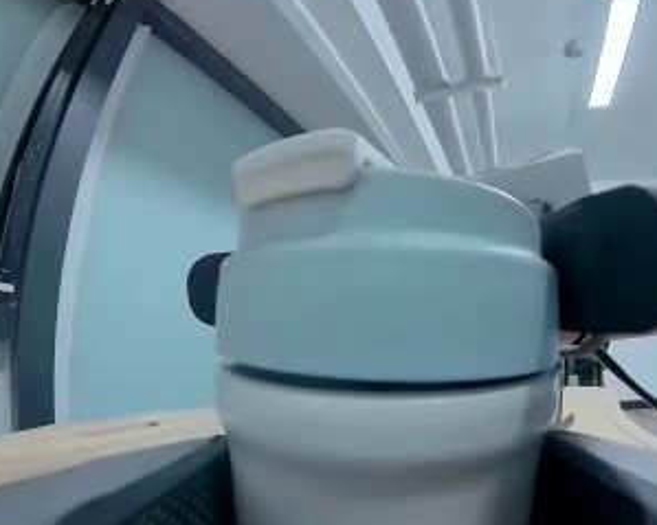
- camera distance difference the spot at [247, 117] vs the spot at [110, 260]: 48cm
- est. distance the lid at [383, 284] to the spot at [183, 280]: 104cm
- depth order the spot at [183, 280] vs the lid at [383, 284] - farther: the spot at [183, 280]
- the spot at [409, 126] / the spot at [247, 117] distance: 93cm
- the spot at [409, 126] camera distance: 176cm
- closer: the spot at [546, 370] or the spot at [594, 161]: the spot at [546, 370]
